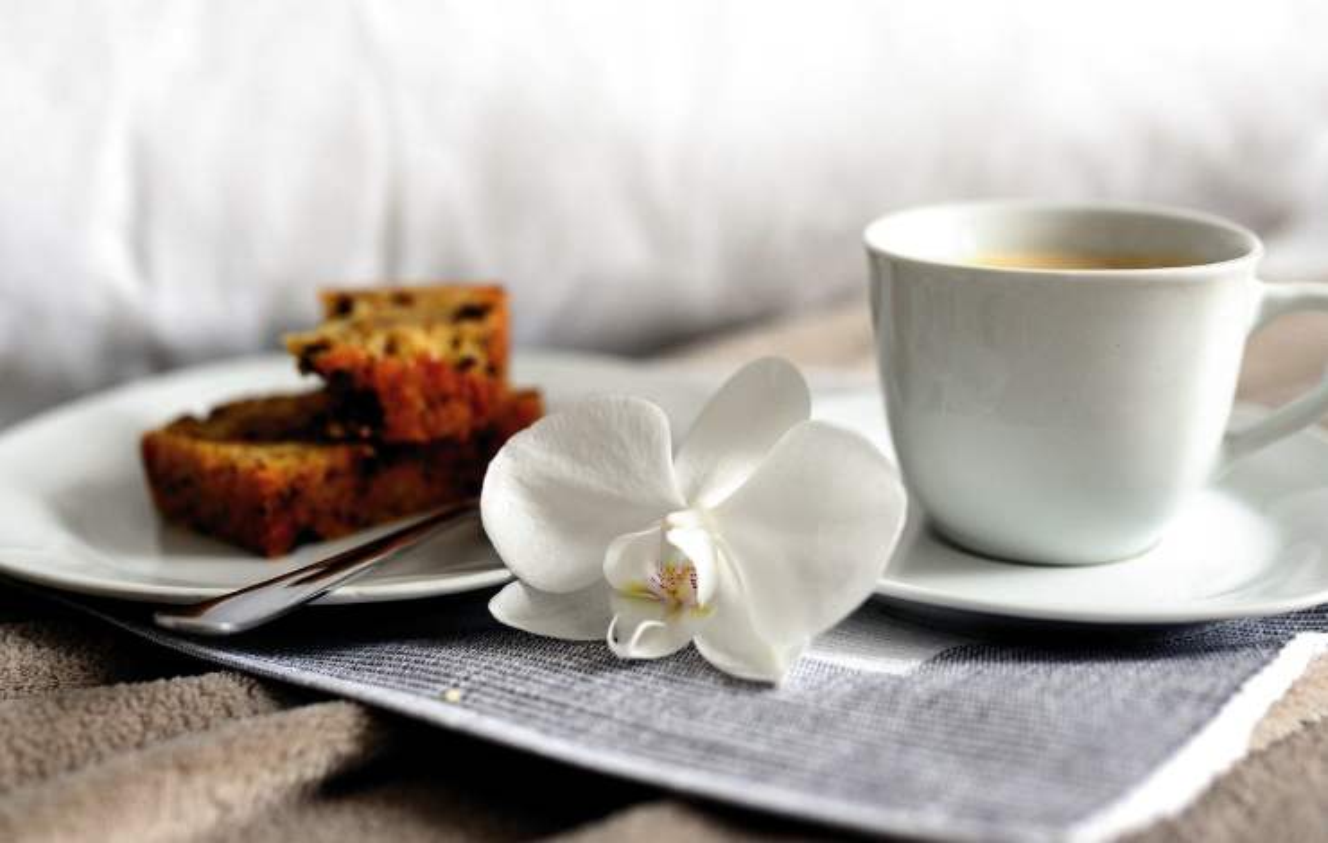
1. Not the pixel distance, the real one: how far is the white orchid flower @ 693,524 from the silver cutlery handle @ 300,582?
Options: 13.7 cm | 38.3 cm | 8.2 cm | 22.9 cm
8.2 cm
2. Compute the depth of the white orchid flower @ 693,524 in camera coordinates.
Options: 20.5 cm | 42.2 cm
42.2 cm
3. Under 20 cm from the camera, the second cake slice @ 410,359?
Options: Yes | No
No
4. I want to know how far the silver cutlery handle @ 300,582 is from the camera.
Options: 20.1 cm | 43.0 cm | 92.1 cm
43.0 cm
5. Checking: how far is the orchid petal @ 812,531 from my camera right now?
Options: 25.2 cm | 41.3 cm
41.3 cm
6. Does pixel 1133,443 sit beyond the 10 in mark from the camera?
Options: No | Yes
Yes
